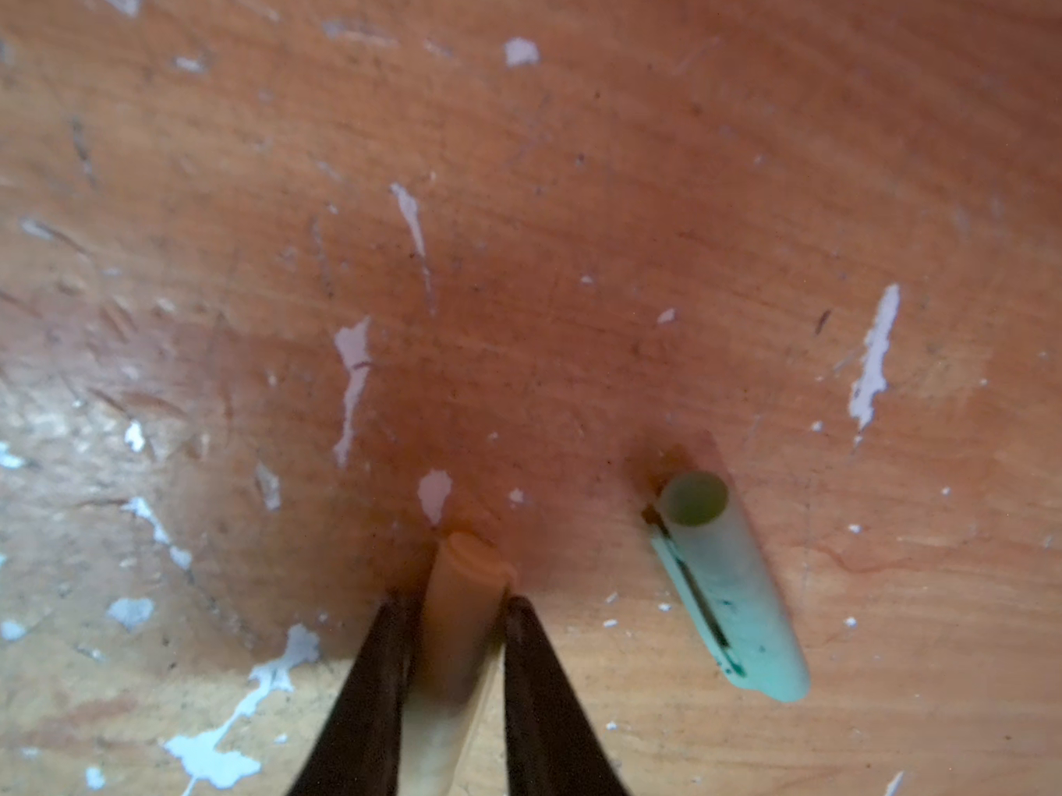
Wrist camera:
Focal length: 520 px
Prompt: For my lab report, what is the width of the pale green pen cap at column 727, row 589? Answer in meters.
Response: 0.018 m

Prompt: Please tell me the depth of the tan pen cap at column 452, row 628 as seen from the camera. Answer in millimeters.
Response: 91 mm

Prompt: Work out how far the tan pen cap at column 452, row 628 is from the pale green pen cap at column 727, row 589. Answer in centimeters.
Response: 5.2 cm

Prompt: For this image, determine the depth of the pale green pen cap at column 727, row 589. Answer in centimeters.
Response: 9.8 cm

